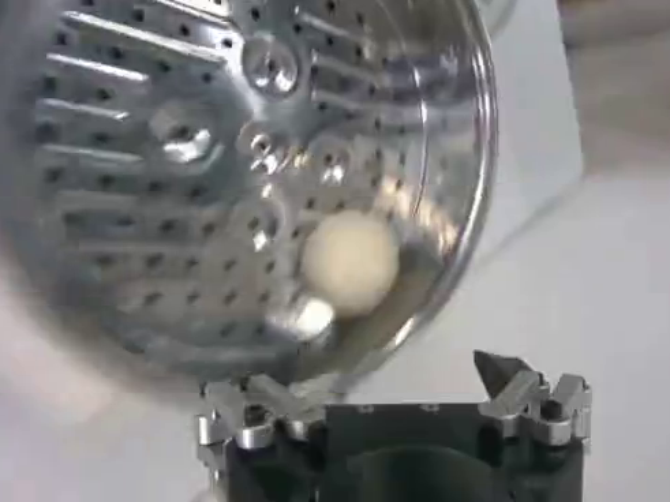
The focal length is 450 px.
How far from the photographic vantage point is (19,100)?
22.9 centimetres

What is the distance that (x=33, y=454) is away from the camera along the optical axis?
389mm

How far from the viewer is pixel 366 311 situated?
1.033ft

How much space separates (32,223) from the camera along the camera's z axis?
229 millimetres

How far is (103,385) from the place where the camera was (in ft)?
0.740

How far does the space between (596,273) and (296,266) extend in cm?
41.0

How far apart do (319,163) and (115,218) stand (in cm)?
13.6

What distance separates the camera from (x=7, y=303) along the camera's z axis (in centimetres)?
20.0

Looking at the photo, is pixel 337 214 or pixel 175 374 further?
pixel 337 214

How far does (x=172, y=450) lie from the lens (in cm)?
44.6

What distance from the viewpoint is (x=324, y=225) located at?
12.91 inches

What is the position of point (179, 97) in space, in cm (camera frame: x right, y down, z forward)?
(-9.2, -9.1, 27.0)

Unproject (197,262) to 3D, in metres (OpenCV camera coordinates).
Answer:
(-0.088, 0.008, 0.291)

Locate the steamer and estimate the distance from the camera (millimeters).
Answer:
(104, 205), 260 millimeters

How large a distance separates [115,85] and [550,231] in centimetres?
59.4

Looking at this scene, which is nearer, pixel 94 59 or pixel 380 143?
pixel 94 59

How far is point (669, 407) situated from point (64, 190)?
0.483 metres

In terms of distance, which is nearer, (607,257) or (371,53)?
(371,53)
